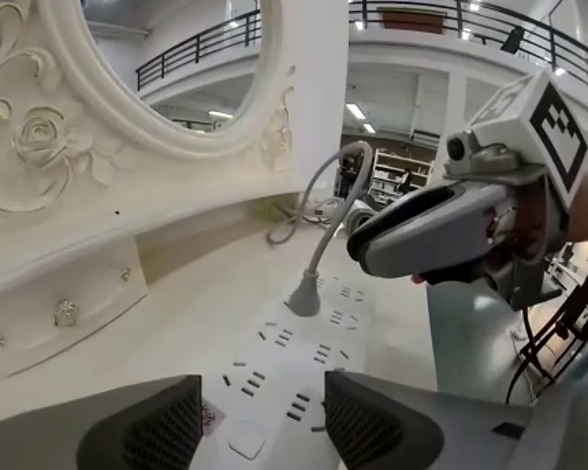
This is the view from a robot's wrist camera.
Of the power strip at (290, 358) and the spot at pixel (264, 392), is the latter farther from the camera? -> No.
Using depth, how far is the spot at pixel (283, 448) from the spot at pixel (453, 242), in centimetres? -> 14.0cm.
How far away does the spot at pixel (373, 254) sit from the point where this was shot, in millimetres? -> 132mm.
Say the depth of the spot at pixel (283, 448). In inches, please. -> 2.5in.
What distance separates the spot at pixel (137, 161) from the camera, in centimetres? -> 24.0cm.
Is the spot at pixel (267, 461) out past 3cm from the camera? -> Yes.
